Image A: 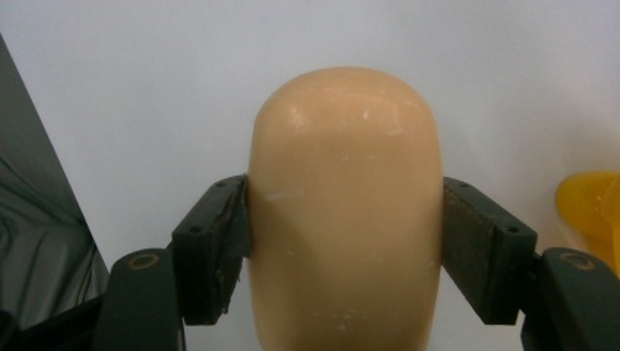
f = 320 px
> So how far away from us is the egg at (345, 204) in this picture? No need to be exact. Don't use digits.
Eight centimetres.
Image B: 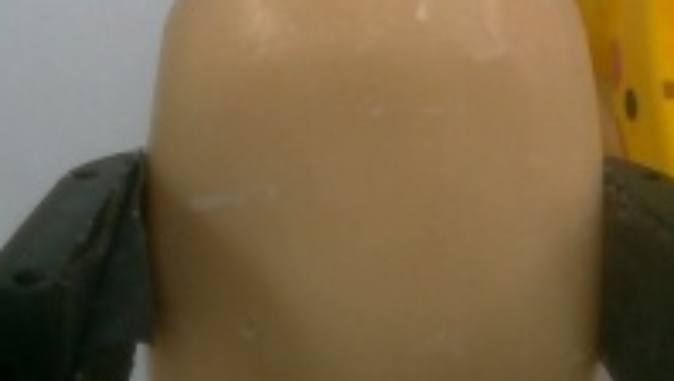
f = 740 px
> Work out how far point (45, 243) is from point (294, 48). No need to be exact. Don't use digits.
Three centimetres.
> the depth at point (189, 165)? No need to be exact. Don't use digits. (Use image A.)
Fifteen centimetres.
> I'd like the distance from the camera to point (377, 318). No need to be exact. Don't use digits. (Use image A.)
Eight centimetres.
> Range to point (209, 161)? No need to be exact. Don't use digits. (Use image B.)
Eight centimetres.
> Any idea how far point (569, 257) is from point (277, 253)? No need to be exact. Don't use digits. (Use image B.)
Three centimetres.
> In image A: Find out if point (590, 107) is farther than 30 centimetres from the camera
No.
